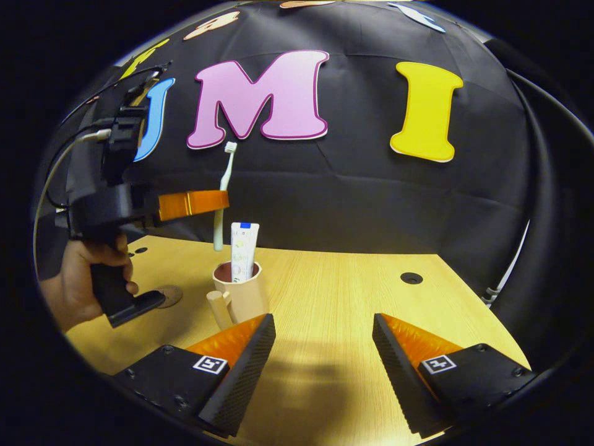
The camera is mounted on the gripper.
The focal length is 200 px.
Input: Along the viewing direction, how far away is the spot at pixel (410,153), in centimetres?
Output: Maybe 38 cm.
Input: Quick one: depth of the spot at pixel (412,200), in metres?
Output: 0.44 m from the camera.
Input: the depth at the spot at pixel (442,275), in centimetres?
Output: About 38 cm.
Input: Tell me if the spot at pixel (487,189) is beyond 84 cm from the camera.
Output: no
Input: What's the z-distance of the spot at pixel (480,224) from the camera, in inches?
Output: Somewhere near 16 in.
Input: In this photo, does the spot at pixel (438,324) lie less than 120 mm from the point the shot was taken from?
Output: no
